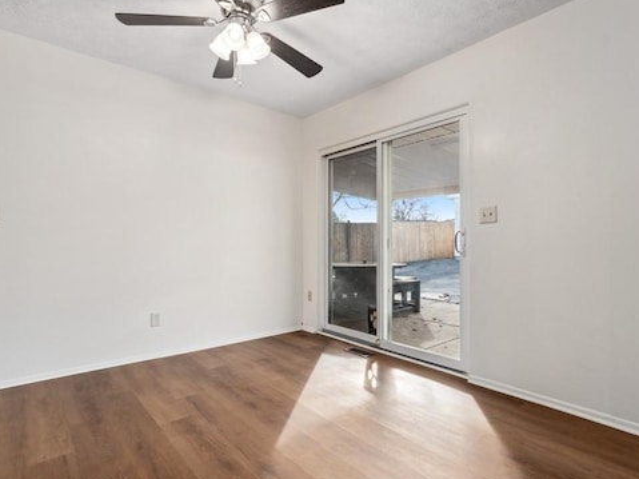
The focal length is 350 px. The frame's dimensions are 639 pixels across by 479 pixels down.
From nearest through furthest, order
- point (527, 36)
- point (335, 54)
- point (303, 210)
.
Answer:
1. point (527, 36)
2. point (335, 54)
3. point (303, 210)

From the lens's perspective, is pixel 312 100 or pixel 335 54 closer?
pixel 335 54

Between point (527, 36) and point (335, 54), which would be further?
point (335, 54)

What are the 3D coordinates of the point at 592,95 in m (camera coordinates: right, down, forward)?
(1.61, -0.85, 2.00)

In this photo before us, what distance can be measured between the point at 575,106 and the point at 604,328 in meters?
1.33

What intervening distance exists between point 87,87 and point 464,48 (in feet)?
9.65

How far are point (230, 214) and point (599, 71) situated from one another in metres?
3.11

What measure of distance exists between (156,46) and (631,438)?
12.7 feet

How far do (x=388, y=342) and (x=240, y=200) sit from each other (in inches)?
80.4

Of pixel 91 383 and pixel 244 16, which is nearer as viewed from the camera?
pixel 244 16

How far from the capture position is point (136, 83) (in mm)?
3086

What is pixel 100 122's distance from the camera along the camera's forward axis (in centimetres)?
293

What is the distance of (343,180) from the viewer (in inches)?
154

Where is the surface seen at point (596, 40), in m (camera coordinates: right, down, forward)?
(1.62, -1.16, 1.98)

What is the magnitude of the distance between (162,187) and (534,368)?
127 inches

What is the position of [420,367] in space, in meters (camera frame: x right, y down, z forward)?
(0.83, 1.04, 2.86)

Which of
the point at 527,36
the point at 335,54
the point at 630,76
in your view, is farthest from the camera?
the point at 335,54

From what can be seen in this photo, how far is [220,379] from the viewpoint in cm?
268

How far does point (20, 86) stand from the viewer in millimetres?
2632

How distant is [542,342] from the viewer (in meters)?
2.21

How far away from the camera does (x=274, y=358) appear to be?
3135 millimetres

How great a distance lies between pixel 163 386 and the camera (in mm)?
2574

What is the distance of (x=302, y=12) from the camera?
1.80 meters
